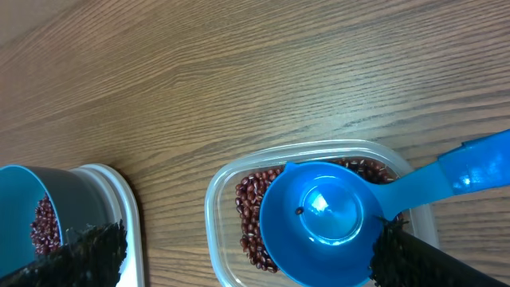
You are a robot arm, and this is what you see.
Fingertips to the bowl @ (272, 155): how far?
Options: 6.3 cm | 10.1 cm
10.1 cm
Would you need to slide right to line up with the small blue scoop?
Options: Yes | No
Yes
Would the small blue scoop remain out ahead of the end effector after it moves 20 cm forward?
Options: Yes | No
No
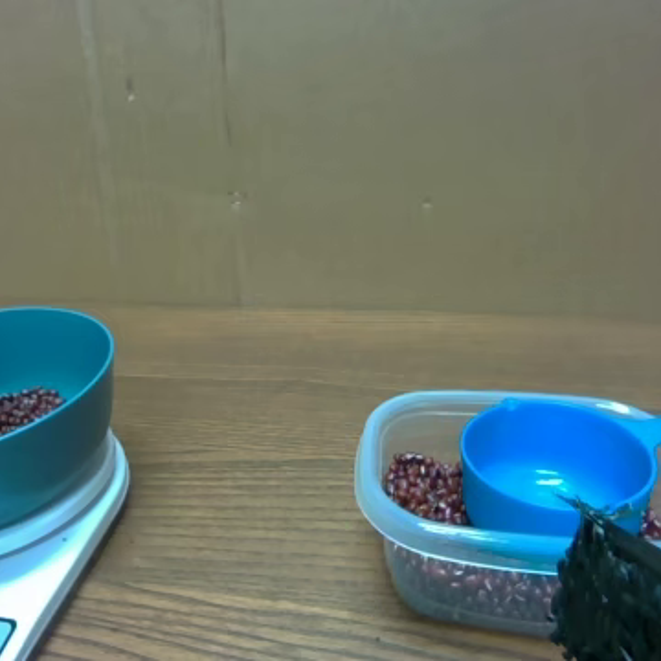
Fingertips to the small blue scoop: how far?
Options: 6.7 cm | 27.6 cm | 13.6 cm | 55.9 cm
27.6 cm
